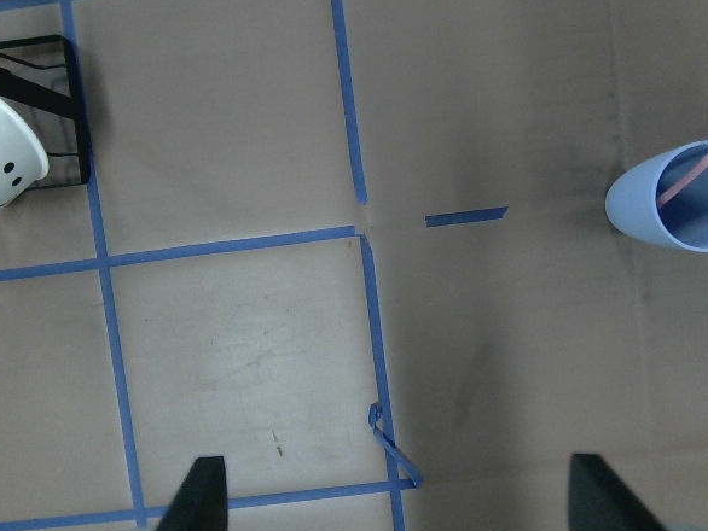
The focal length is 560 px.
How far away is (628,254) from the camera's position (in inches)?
19.62

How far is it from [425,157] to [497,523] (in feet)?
1.13

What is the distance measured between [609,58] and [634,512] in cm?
46.8

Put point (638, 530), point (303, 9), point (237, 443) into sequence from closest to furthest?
point (638, 530)
point (303, 9)
point (237, 443)

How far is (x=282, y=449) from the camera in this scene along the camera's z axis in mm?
522

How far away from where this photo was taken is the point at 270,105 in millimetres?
497

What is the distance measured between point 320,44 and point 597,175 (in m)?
0.27

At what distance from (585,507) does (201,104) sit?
0.46m

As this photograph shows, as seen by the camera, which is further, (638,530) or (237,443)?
(237,443)

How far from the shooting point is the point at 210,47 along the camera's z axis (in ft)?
1.62

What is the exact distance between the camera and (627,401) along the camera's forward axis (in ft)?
1.67

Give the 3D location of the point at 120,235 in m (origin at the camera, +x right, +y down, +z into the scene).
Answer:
(-0.213, -0.027, 0.510)

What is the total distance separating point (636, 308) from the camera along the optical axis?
1.647 feet

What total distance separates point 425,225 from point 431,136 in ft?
0.26

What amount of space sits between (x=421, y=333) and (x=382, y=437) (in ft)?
0.33

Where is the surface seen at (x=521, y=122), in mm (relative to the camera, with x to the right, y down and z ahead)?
(148, -127, 492)

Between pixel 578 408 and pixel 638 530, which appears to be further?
pixel 578 408

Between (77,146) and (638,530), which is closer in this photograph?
(638,530)

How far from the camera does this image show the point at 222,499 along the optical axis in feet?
0.47

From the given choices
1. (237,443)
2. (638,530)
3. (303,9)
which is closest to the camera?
(638,530)

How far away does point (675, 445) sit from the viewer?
51.1cm

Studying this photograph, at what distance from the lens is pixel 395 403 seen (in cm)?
51.5

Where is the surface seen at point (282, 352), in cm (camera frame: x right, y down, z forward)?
(-6.6, 8.0, 51.4)
